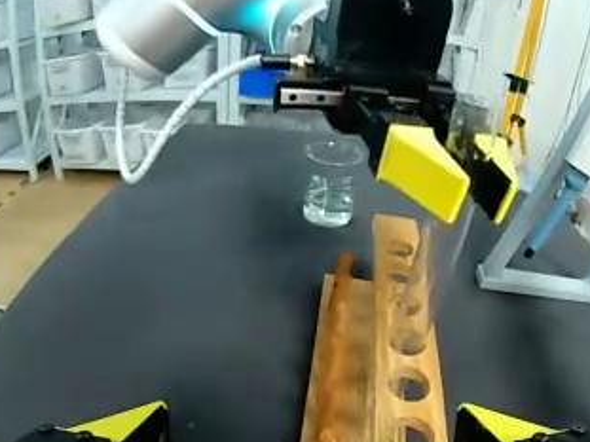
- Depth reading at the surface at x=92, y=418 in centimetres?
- approximately 23.2 cm
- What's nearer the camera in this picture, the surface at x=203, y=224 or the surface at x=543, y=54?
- the surface at x=203, y=224
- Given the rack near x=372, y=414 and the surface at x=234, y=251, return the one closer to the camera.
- the rack near x=372, y=414
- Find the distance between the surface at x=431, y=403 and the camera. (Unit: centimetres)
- approximately 16.8 cm
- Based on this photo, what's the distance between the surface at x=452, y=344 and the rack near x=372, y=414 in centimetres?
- approximately 17.6 cm
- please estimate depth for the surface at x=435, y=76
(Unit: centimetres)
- approximately 22.0 cm
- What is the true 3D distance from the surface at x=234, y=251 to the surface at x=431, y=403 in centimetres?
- approximately 28.0 cm
